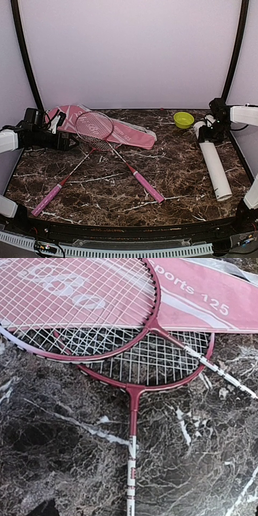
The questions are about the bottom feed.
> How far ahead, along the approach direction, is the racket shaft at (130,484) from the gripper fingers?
Only counting the approach direction, the racket shaft at (130,484) is forward of the fingertip plane by 87 mm.
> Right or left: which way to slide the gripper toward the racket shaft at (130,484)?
In this image, the racket shaft at (130,484) sits on the gripper's left.
